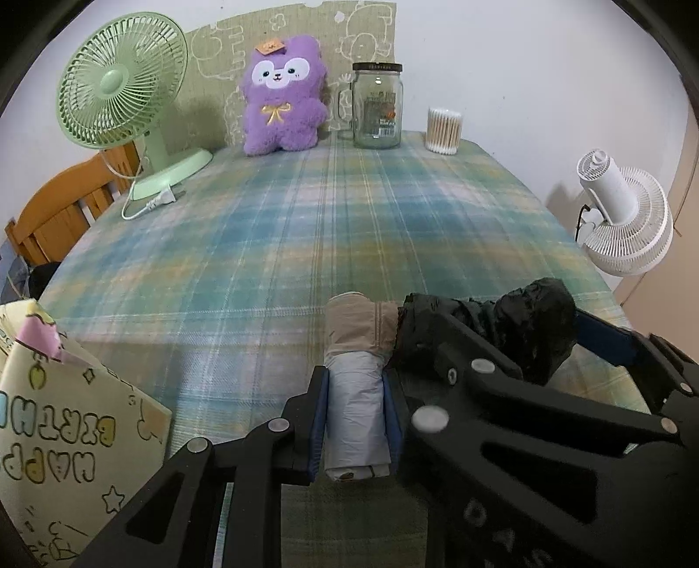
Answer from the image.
From the camera, how far is the table at <349, 227> (meters)? Roughly is fine. Number only. 0.21
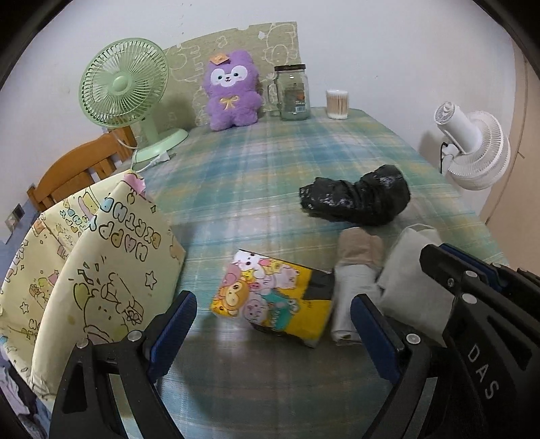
From the camera, how far is the spot at <353, 247> (meters)? Roughly is fine. Number only. 0.15
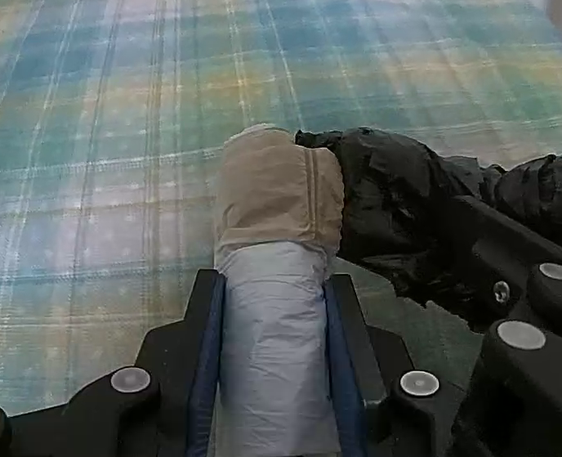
From the camera, how far is the spot at <28, 126> (meters)? Roughly is fine. Number only. 0.23
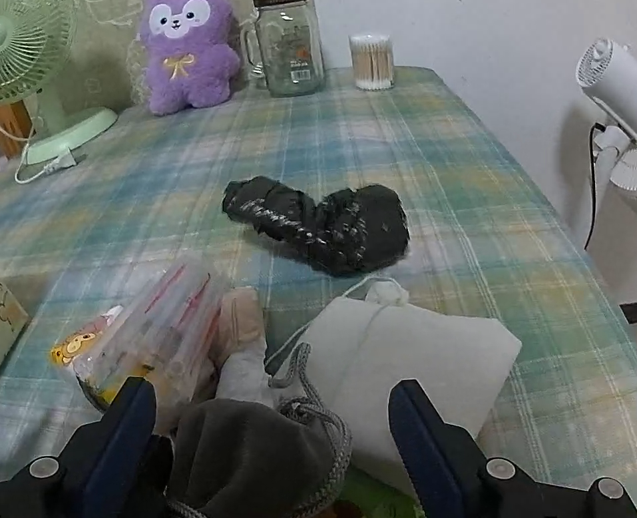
From the camera, how far is the white pouch at <415, 349> (meters)? Roughly is fine. Number only. 0.14
